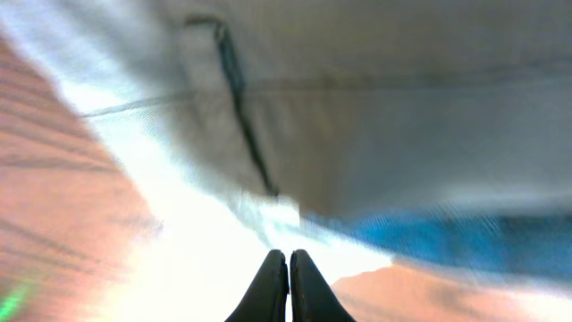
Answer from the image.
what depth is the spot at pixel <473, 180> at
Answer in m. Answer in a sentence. The depth at the spot at pixel <473, 180> is 0.143 metres.
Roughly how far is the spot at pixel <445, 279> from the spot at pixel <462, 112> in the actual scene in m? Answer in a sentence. A string stretched from the spot at pixel <445, 279> to the spot at pixel <462, 112> would measure 0.110 metres.
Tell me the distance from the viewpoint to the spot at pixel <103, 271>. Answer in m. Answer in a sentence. Along the camera's viewing axis, the spot at pixel <103, 271> is 0.186 metres out.
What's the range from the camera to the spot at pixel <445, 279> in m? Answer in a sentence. The range from the camera to the spot at pixel <445, 279> is 0.181 metres.
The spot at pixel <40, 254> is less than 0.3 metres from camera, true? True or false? true
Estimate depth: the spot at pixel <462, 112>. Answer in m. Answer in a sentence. The distance from the camera to the spot at pixel <462, 112> comes out to 0.132 metres.
